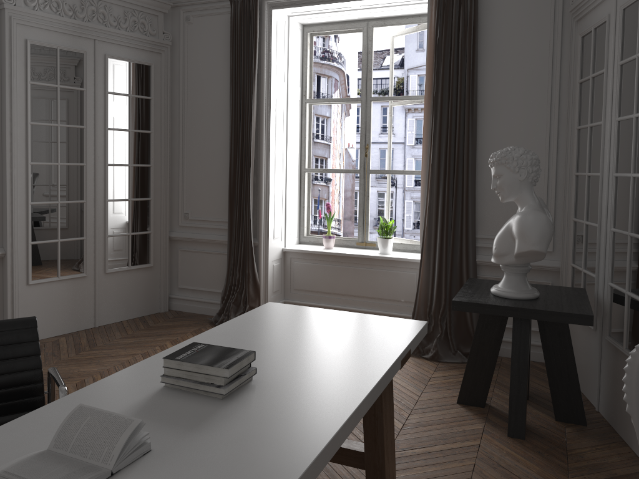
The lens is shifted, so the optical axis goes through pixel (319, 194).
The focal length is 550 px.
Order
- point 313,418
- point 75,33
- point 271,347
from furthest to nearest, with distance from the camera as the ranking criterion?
point 75,33 → point 271,347 → point 313,418

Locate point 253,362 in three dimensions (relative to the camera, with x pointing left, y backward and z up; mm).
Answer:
(260, -2156, -654)

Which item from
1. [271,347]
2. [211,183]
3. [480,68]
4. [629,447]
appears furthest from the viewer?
[211,183]

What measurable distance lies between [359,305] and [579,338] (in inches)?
81.5

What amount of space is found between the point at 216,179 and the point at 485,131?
8.63 ft

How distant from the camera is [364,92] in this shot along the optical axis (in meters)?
5.59

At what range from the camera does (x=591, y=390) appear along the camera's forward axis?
11.9ft

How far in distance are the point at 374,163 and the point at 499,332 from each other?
5.26m

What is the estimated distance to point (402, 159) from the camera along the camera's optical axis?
8396 mm

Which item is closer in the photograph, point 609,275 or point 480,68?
point 609,275

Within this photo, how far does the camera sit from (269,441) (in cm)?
154

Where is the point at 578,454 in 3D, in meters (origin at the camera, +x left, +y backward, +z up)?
(-1.39, -2.97, -1.40)

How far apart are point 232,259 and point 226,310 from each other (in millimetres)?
489

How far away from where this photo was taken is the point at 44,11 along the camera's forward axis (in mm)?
4608

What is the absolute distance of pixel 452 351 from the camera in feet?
14.6

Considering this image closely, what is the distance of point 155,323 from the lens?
527 cm

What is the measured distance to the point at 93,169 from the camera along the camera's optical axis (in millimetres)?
5021

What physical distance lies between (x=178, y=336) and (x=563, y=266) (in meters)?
3.26

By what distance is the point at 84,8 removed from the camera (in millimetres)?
4859

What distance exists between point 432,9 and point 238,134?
2.11 metres

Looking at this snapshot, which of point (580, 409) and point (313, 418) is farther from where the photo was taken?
point (580, 409)

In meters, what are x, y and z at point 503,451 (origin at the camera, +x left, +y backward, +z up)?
(-0.99, -2.98, -1.39)

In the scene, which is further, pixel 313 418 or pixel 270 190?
pixel 270 190
